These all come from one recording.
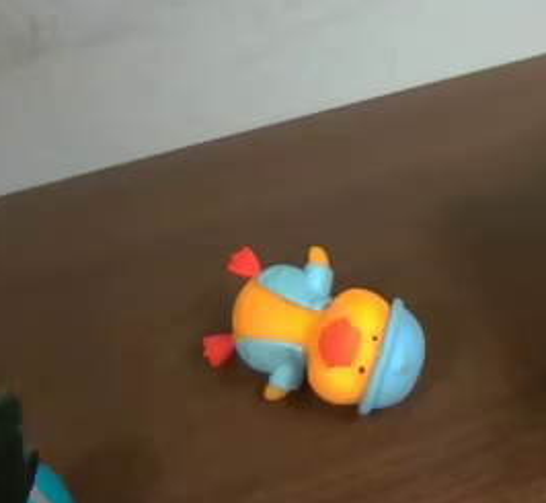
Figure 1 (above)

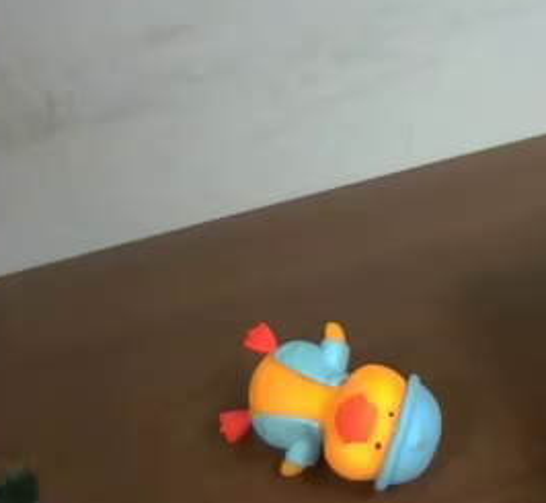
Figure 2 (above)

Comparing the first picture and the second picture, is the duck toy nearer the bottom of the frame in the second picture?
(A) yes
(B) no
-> A
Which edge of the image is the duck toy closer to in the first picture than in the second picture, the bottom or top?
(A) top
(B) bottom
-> A
